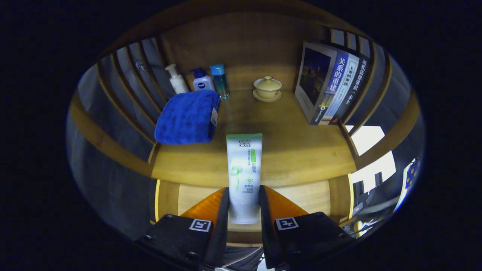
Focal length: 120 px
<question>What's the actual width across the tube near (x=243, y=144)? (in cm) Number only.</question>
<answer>3.3</answer>
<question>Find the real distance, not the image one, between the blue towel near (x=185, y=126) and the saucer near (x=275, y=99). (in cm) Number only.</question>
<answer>28.9</answer>
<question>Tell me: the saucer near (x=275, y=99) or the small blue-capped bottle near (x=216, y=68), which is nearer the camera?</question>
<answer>small blue-capped bottle</answer>
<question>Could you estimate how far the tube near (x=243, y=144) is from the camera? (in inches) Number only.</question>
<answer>5.1</answer>
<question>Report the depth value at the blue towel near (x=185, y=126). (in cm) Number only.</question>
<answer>28.6</answer>
